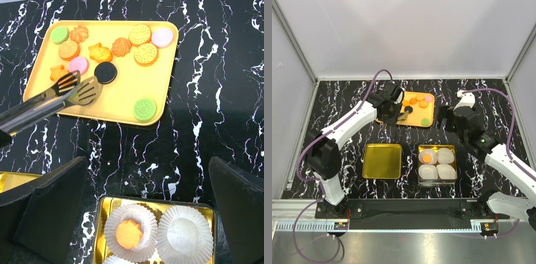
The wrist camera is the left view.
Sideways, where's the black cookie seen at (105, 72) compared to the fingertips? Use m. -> Roughly 0.086 metres left.
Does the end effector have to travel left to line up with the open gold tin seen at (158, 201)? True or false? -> false
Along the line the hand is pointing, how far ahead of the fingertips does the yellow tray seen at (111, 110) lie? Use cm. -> Approximately 22.3 centimetres.
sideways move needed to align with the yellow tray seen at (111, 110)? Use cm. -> Maybe 7.1 centimetres left.
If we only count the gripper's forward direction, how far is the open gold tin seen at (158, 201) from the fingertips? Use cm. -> About 5.3 centimetres along the axis.
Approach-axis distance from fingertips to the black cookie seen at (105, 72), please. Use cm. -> 29.3 centimetres in the pointing direction.
